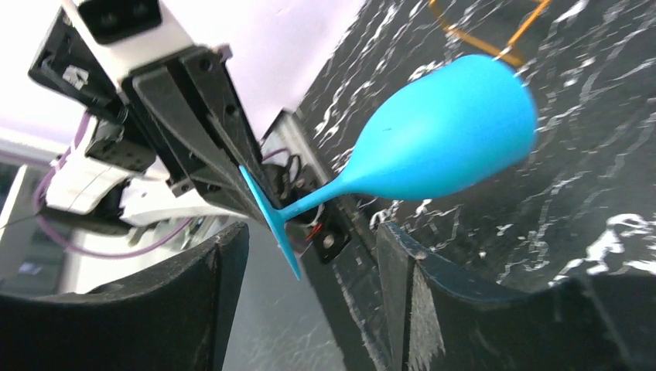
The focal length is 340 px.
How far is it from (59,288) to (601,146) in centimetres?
268.9

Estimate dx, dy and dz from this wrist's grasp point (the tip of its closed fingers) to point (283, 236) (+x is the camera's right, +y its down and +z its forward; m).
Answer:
(-0.018, 0.010, 0.044)

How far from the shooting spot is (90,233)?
49.2 centimetres

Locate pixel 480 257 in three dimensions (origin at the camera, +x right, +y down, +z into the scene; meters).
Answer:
(0.164, 0.075, 0.361)

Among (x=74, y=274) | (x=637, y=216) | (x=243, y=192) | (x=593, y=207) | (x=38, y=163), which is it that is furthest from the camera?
(x=74, y=274)

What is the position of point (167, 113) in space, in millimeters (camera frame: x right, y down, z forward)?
(-100, -47, 206)

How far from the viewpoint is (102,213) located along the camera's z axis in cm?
48.9

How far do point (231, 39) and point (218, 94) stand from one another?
19.39 inches

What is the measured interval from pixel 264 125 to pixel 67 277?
2.16 m

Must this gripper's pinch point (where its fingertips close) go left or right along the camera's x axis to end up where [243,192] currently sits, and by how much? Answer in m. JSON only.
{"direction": "left", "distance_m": 0.046}

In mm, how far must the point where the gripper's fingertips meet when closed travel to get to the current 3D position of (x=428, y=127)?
89

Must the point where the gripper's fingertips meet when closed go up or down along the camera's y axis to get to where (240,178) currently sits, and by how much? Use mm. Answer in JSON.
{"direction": "up", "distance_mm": 24}

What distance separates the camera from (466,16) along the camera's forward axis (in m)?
0.46

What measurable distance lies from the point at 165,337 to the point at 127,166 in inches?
13.05

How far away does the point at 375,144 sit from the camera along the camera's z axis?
19.9 centimetres

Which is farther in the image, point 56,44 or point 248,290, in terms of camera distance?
point 248,290

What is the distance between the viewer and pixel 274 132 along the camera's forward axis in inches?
31.22

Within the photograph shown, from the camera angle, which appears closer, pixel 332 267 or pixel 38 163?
pixel 332 267

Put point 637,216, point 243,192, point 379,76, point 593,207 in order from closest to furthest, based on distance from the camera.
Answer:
point 243,192 → point 637,216 → point 593,207 → point 379,76

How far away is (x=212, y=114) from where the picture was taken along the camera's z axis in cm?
22.0

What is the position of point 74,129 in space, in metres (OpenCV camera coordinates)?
(-0.488, -0.114, 0.637)

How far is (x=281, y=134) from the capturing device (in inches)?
30.08

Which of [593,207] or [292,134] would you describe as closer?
[593,207]

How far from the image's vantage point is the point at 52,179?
43.1cm

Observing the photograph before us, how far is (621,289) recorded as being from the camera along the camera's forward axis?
1.32 inches

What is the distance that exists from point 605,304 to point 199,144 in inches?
8.41
